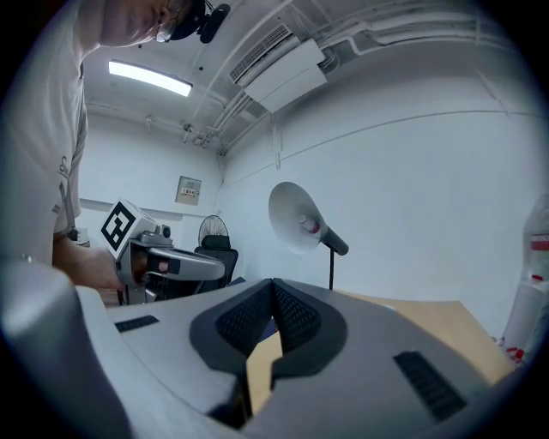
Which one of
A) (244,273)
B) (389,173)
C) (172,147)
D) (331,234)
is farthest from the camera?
(172,147)

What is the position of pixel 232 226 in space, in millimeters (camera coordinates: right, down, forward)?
(-745, 203, 2189)

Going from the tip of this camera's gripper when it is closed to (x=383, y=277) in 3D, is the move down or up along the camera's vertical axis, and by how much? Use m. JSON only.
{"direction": "down", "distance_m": 0.399}

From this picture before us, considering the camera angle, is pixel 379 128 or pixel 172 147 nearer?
pixel 379 128

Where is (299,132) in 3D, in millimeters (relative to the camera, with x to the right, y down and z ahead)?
(305, -1044, 1457)

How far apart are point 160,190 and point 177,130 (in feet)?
4.201

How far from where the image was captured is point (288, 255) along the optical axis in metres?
1.331

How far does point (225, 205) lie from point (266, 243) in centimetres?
143.6

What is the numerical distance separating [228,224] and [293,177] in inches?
59.71

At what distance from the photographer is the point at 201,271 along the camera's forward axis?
143mm

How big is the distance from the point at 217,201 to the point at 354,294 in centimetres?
285.9

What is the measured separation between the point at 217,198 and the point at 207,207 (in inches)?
12.91

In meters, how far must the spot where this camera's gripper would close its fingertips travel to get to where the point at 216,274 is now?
0.089

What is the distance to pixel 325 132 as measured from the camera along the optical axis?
47.47 inches

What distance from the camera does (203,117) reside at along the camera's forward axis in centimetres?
189.8

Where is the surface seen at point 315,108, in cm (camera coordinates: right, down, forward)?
(50.3, -135.6, 133.0)

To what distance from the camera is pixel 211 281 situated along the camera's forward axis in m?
1.087

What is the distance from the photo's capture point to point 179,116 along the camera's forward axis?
1695 mm

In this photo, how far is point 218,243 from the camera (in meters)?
1.398

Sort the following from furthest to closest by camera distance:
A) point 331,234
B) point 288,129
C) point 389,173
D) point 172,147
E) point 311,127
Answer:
point 172,147 → point 288,129 → point 311,127 → point 389,173 → point 331,234

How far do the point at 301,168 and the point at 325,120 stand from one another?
63.8cm

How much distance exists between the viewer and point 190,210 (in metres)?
2.312

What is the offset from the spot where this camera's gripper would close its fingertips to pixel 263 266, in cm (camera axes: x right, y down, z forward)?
(-14.1, 59.0, 145.0)

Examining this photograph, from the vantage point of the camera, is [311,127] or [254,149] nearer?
[311,127]

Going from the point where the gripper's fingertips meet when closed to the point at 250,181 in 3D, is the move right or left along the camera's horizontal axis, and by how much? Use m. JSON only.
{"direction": "left", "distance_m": 0.388}

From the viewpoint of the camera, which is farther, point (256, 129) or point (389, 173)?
point (256, 129)

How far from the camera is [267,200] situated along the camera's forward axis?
1679mm
